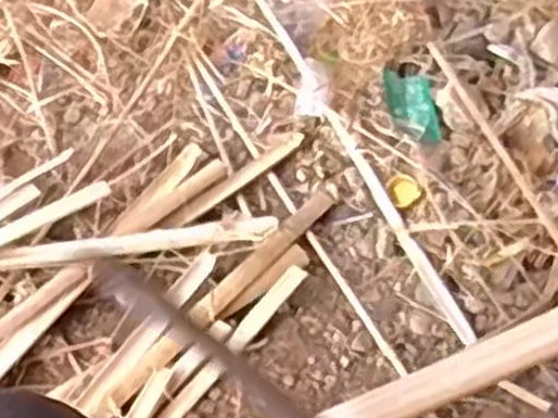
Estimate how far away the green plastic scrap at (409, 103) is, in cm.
106.8
